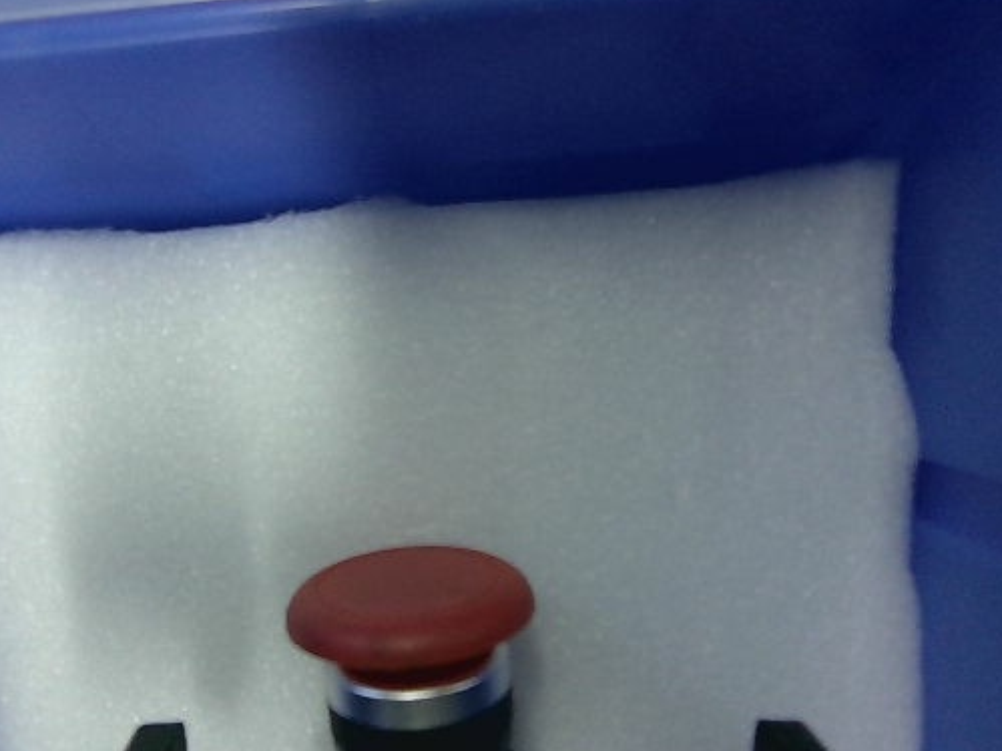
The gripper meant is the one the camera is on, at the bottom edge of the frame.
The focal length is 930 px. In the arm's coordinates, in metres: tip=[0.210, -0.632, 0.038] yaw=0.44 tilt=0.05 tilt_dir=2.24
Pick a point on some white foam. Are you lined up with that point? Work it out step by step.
White foam: at (360, 364)
Where the gripper would land: (479, 741)
Error right in the image ≈ -0.019 m
Error up in the image ≈ 0.064 m
Image right, in the arm's axes = (cos(yaw), sin(yaw)) = (cos(0.44), sin(0.44)) = (0.905, 0.426)
Image up, in the arm's axes = (-sin(yaw), cos(yaw)) = (-0.426, 0.905)
Move = error right × image right + error up × image up = -0.019 × (0.905, 0.426) + 0.064 × (-0.426, 0.905) = (-0.044, 0.050) m
New position = tip + move = (0.210, -0.632) + (-0.044, 0.050) = (0.166, -0.582) m
Distance to move = √((-0.044)² + 0.050²) = 0.067 m
Lined up (within 0.02 m)? 0.067 ≥ 0.02, so no
